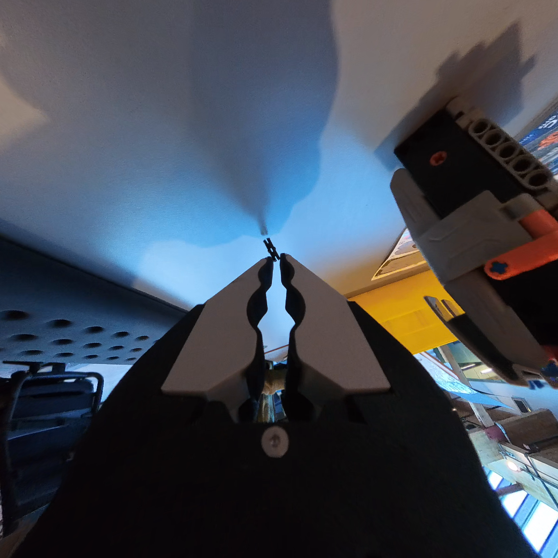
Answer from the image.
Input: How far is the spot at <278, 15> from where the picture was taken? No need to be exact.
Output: Approximately 3 in.
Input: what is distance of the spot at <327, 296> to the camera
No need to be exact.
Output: Approximately 4 in.
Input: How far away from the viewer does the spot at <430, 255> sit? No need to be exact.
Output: Approximately 4 in.
